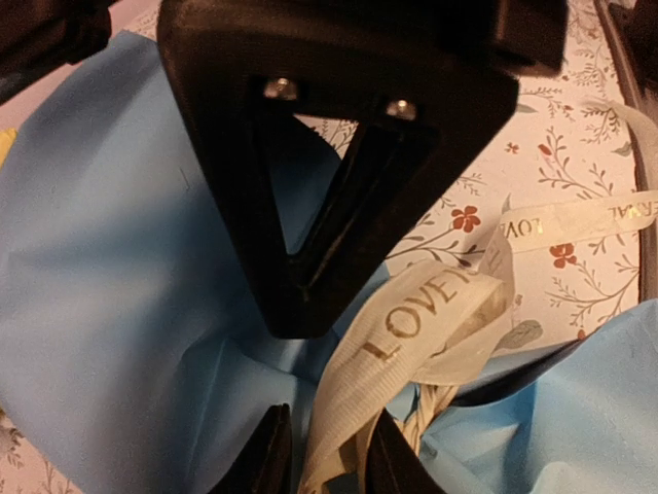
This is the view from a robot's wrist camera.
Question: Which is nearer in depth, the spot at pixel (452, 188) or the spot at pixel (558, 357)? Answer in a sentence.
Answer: The spot at pixel (558, 357) is closest.

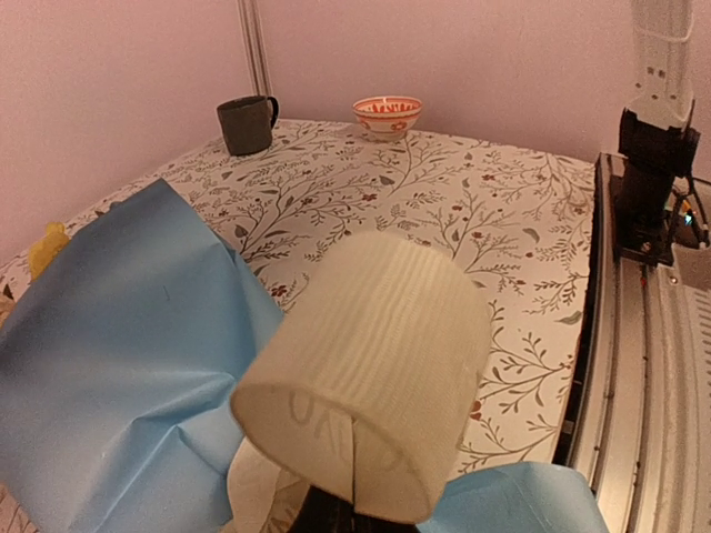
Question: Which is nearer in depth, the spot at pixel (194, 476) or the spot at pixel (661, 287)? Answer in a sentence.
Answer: The spot at pixel (194, 476) is closest.

